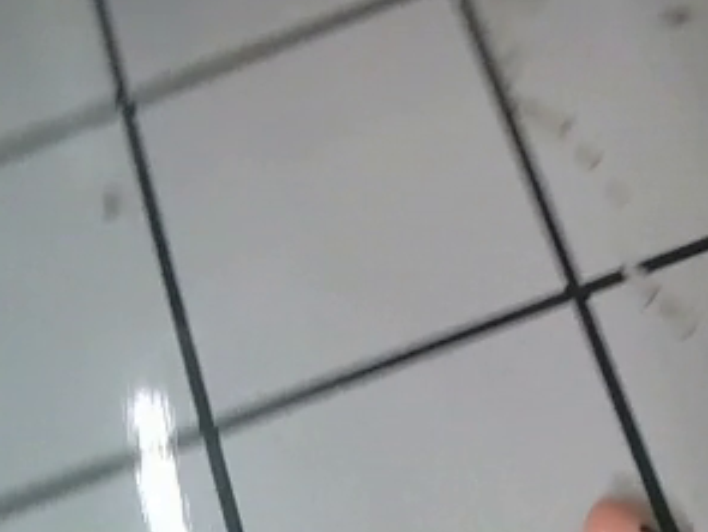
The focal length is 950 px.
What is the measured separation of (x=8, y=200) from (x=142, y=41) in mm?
59

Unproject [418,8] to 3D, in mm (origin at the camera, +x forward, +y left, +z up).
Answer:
(271, -19, 72)

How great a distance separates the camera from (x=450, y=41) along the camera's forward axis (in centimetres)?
26.5

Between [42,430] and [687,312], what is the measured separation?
17.0 cm

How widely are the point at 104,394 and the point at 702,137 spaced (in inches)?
6.66

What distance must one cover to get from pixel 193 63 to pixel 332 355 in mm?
98

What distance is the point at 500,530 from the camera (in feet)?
0.719

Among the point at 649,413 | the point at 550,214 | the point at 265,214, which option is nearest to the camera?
the point at 649,413

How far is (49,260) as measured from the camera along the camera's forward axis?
0.279 meters

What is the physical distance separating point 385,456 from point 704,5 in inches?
5.72

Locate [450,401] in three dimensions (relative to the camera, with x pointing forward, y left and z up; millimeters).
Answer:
(233, -24, -34)

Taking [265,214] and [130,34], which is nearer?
[265,214]

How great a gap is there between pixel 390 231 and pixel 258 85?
0.060 metres

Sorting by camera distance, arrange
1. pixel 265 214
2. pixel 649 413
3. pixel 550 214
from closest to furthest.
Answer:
pixel 649 413, pixel 550 214, pixel 265 214

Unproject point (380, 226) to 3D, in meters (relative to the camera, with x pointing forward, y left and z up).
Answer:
(0.253, -0.008, 0.010)

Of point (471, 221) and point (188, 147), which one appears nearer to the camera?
point (471, 221)

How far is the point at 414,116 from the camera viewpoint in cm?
26.1

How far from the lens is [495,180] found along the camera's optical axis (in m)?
0.248

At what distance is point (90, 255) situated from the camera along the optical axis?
0.275 metres

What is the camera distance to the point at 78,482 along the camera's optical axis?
10.03 inches

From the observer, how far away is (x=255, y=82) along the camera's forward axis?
10.94 inches

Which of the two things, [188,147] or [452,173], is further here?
[188,147]

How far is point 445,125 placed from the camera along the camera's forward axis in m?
0.257
